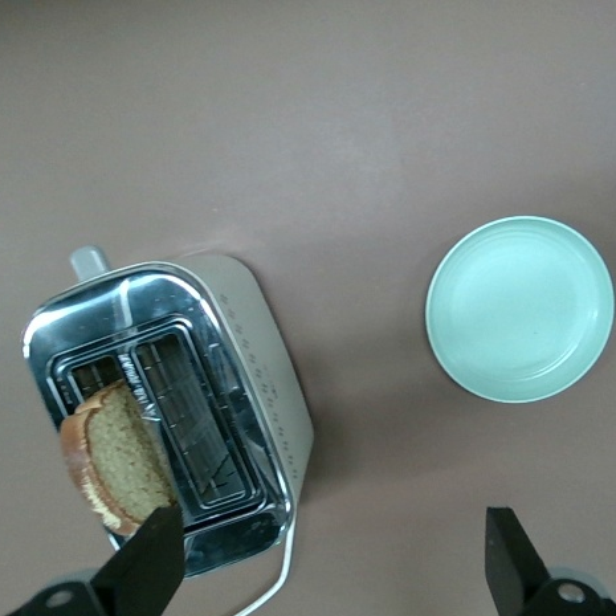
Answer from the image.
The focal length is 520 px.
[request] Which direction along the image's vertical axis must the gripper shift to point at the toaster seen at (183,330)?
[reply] Up.
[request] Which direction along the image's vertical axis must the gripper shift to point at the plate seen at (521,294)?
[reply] Up.
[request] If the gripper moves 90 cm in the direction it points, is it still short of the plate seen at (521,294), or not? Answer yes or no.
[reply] No.
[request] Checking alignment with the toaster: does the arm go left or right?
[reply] Left.
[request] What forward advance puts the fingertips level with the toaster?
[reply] 21.3 cm.
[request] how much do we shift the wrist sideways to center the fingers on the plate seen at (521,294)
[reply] Right: 17.4 cm.
